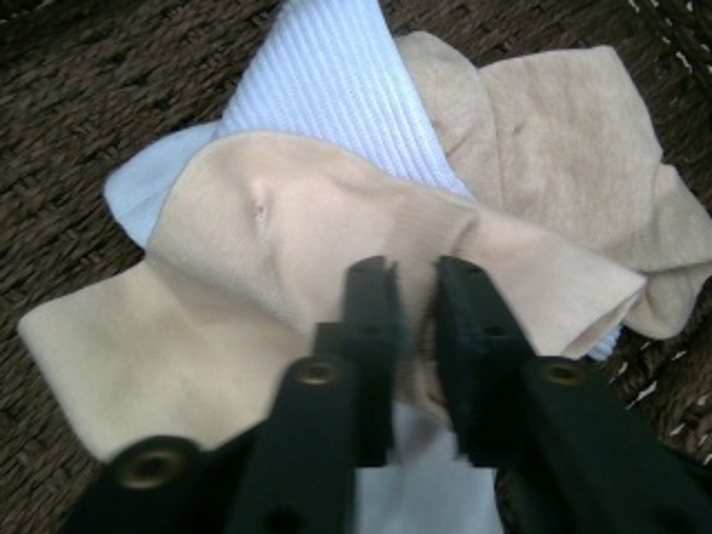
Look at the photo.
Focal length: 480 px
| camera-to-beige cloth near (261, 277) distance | 5 inches |
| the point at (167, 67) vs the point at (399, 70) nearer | the point at (399, 70) |
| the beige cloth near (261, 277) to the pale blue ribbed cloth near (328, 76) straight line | 3 inches |
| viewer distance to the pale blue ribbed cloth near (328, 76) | 6 inches |
